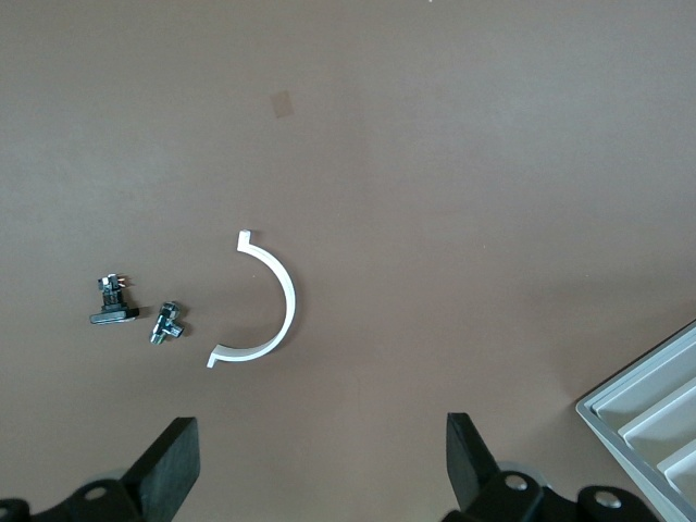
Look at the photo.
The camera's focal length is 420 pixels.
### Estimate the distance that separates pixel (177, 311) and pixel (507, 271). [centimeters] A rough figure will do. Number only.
45

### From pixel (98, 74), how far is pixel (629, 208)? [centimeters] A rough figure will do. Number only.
69

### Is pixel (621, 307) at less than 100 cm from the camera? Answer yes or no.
Yes

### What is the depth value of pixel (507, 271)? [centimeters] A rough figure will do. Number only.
55

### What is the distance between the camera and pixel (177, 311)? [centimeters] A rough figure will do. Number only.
58

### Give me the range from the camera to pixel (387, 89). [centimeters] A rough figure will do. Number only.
52

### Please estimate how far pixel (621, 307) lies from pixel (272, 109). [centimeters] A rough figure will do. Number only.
52

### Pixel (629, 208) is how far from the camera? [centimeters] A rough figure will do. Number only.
53

